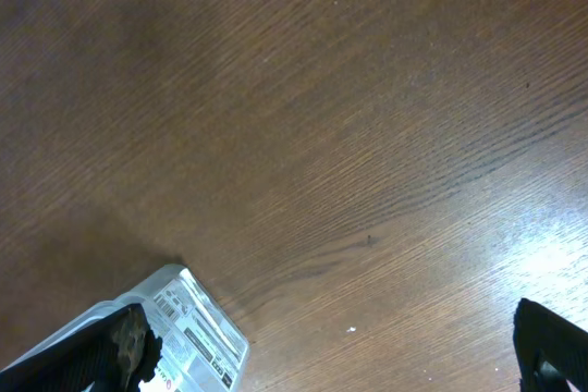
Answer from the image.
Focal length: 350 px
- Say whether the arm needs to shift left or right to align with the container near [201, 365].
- left
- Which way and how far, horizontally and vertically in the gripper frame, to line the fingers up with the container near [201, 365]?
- 84 mm left and 146 mm down
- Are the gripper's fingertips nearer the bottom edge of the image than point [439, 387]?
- no
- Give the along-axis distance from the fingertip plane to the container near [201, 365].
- around 107 mm
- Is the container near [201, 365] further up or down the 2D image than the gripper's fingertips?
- down
